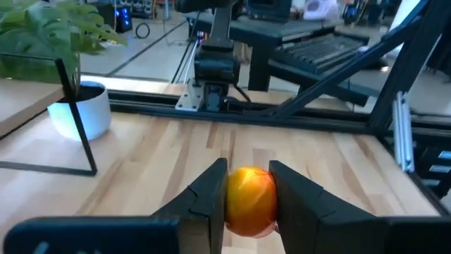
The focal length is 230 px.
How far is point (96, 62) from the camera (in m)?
3.04
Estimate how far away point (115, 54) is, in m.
3.35
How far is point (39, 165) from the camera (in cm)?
35.3
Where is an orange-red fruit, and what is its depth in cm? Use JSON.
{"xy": [250, 200], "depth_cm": 8.8}
